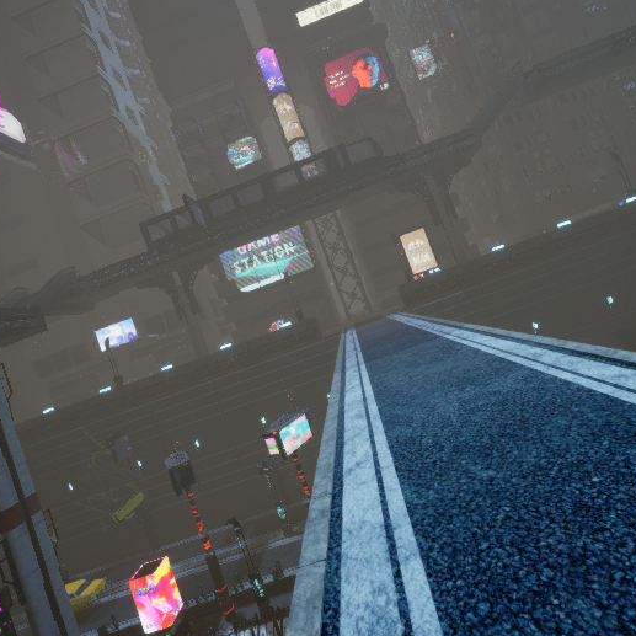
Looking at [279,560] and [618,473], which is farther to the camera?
[279,560]

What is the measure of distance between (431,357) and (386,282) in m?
33.3

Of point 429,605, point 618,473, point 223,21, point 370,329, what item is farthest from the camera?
point 223,21

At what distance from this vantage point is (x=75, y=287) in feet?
110

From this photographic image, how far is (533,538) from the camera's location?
10.2 ft

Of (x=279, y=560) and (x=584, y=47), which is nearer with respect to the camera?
(x=279, y=560)

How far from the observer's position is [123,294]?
50.3 meters

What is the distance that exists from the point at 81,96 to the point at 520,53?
179 feet

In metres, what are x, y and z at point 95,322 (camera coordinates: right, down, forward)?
(-28.66, 0.44, 50.71)

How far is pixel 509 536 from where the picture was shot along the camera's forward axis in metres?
3.21

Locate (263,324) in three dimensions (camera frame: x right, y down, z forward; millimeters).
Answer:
(-6103, 522, 44580)

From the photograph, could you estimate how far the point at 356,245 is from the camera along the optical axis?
47.5m

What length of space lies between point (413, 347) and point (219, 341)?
41.2m

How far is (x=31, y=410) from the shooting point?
188ft

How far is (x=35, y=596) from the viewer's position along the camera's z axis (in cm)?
2131

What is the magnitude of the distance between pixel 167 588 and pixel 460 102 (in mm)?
57023

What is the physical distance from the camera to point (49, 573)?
22.4 m

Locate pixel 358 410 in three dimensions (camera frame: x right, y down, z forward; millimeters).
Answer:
(836, 1861, 8243)

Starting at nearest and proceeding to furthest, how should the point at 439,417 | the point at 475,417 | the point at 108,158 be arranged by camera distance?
the point at 475,417 < the point at 439,417 < the point at 108,158

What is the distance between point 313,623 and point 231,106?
51173 mm

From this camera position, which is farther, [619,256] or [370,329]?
[619,256]

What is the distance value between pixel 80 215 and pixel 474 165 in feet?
165

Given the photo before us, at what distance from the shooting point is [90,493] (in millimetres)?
35689
